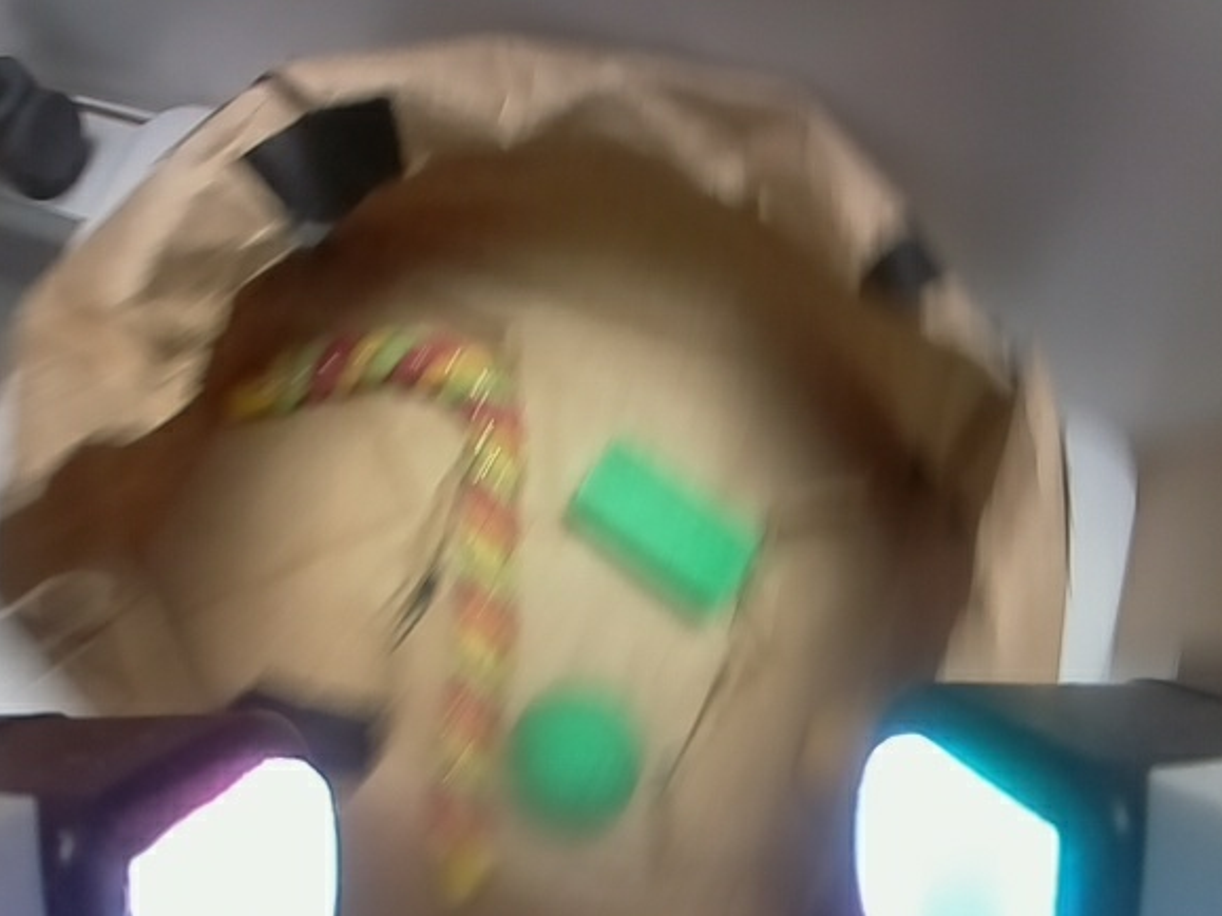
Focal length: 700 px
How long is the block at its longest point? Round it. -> It measures roughly 6 centimetres.
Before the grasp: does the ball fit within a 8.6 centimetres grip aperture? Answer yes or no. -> Yes.
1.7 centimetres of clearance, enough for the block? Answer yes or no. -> No.
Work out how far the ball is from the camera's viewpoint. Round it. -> It's 22 centimetres away.
